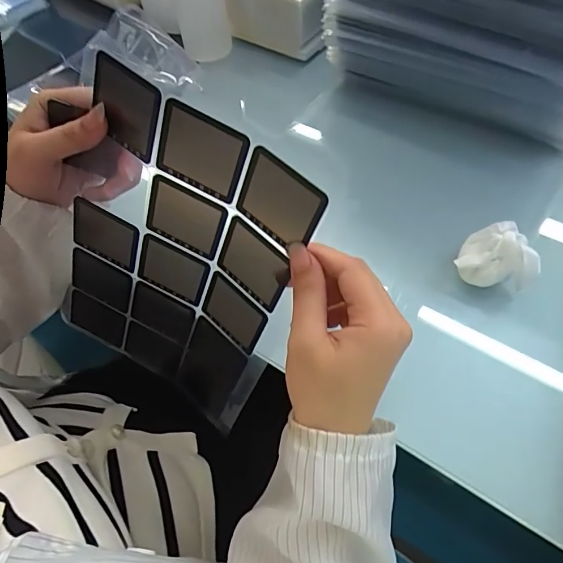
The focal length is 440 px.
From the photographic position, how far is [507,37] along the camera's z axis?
39.1cm

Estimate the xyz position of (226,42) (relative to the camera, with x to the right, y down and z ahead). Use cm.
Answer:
(-7.1, -30.7, 56.7)

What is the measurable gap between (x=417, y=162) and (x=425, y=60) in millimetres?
103

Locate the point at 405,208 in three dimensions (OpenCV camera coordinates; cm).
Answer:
(16.2, -9.5, 57.7)

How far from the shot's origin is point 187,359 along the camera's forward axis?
1.298ft

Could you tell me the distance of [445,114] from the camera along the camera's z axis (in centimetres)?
48.9

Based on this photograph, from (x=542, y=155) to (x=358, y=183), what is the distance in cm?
20.5

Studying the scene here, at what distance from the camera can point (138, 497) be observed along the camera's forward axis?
0.36 metres

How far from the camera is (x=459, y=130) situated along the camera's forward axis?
1.571ft

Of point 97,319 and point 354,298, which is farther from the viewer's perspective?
point 97,319

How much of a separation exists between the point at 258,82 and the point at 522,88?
1.017 ft

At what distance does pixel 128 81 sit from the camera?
10.69 inches

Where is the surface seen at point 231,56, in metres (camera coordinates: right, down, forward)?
(-0.068, -0.309, 0.608)

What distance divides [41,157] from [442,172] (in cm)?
40.0

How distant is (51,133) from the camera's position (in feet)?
0.96

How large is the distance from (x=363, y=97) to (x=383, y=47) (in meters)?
0.07

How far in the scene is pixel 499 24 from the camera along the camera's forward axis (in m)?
0.39

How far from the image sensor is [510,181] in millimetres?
491

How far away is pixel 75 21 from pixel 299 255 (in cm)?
70.9

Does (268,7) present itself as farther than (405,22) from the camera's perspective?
Yes

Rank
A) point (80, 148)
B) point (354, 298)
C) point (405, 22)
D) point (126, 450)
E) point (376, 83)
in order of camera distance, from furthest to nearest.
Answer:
point (376, 83) > point (405, 22) > point (126, 450) > point (80, 148) > point (354, 298)

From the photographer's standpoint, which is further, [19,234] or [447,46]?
[447,46]

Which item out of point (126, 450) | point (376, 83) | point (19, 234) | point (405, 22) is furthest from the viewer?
point (376, 83)
